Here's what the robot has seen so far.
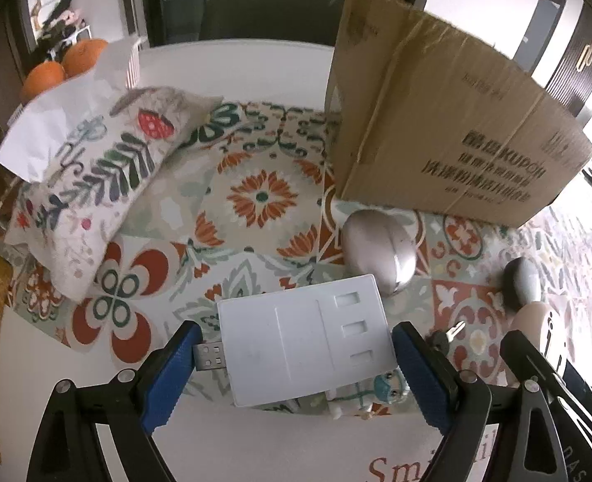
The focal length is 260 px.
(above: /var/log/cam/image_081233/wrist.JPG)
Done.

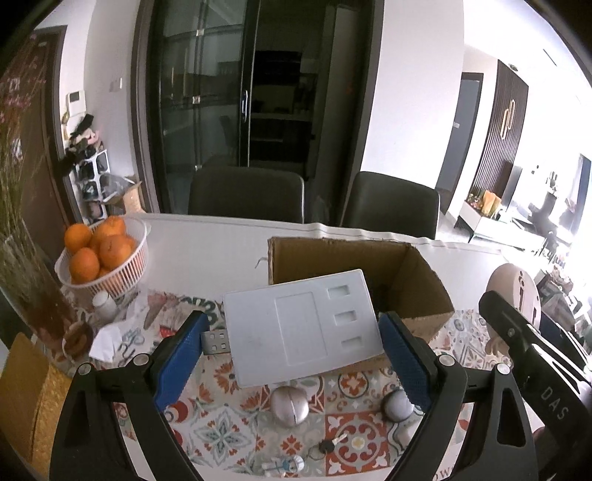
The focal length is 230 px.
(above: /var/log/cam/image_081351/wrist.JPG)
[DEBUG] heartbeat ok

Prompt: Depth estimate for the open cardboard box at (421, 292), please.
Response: 308 millimetres

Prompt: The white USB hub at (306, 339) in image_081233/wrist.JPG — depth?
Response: 103 millimetres

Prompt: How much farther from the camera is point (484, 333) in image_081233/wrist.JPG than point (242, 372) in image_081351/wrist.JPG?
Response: 62 millimetres

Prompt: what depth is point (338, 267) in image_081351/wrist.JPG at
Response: 354 millimetres

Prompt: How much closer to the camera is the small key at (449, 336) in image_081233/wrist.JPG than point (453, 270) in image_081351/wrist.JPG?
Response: 385 millimetres

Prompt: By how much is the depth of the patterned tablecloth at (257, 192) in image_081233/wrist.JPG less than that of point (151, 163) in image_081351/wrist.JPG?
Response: 1178 millimetres

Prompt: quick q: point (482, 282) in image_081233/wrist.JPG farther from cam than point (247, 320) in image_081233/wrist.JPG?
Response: Yes

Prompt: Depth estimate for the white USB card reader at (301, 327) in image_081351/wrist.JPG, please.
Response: 105 millimetres

